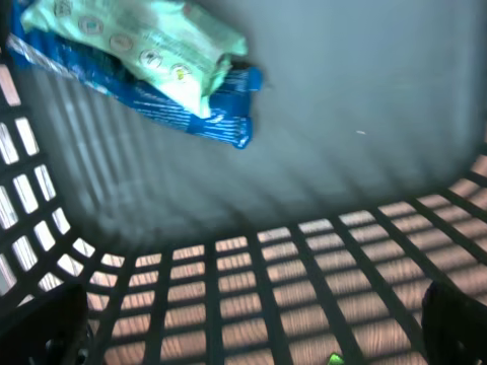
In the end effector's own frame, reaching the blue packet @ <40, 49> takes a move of 0.131 metres left, 0.058 metres up and 0.149 metres forward.
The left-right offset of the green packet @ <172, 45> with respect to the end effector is 0.047 metres left.
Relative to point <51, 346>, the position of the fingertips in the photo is higher.
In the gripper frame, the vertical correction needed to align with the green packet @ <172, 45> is 0.060 metres up.
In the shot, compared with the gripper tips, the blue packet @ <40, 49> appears higher.
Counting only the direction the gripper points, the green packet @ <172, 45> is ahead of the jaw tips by 0.148 metres.
